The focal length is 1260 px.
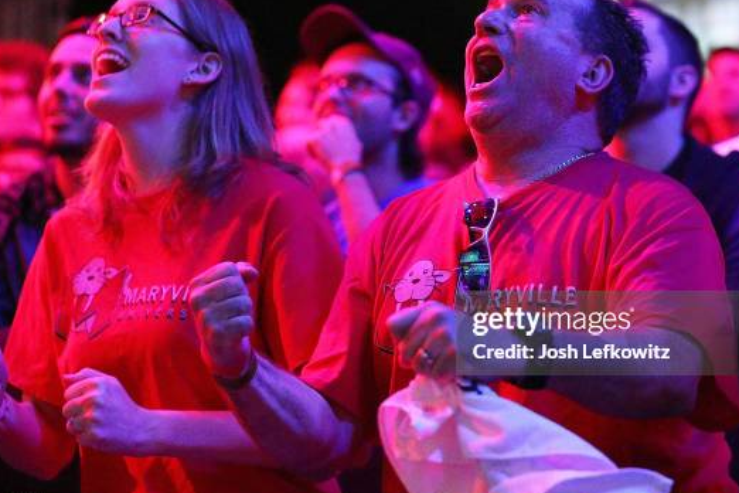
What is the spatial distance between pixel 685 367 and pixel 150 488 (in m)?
1.07

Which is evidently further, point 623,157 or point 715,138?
point 715,138

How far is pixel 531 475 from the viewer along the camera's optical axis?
154 centimetres

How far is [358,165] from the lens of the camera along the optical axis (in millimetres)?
3559

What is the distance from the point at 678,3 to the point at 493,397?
4.34 metres

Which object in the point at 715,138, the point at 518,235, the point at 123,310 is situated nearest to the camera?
the point at 518,235

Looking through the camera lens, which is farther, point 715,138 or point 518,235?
point 715,138

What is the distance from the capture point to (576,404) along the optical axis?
1.86 metres

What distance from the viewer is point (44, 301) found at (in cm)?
262

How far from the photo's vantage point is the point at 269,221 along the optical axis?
93.1 inches

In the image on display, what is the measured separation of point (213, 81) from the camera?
8.55 ft

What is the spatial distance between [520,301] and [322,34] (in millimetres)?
2047

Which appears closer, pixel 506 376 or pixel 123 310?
pixel 506 376

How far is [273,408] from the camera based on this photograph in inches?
76.1

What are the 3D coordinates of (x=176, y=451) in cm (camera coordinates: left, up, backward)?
(34, -36, -219)

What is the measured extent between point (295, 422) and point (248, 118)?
0.86m

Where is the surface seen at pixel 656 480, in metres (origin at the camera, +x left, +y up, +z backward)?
(-0.35, -0.29, -1.54)

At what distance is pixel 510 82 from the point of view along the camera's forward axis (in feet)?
6.84

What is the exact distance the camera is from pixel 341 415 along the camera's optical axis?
208cm

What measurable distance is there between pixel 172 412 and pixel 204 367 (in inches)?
5.0

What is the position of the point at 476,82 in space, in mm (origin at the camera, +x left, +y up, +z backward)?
(-184, 281, -2159)

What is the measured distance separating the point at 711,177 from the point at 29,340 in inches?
63.7

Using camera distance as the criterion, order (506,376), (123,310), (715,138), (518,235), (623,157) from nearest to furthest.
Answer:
(506,376), (518,235), (123,310), (623,157), (715,138)
